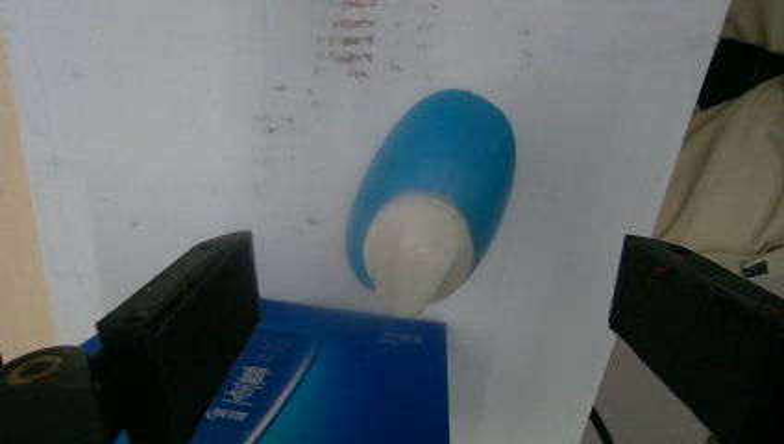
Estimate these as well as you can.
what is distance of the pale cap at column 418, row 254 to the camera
It's about 11.7 cm away.
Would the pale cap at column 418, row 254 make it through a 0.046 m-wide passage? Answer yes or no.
yes
